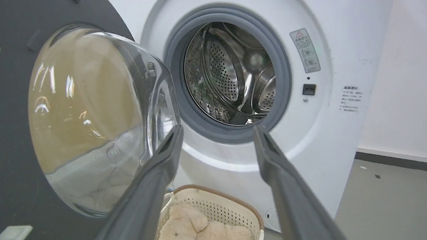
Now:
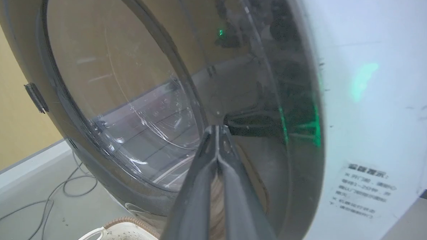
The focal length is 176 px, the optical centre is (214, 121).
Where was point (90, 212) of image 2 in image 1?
hidden
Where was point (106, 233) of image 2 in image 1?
[174, 197]
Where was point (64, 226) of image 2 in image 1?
hidden
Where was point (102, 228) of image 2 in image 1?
[172, 193]
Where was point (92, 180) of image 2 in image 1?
hidden
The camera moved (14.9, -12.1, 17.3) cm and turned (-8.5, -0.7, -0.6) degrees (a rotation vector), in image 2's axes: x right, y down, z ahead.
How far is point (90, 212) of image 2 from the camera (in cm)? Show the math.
Match in image 1: hidden, so can't triangulate
Depth by eye ≈ 63.3 cm
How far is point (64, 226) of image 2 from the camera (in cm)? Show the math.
Match in image 1: hidden, so can't triangulate
Depth by eye ≈ 59.7 cm
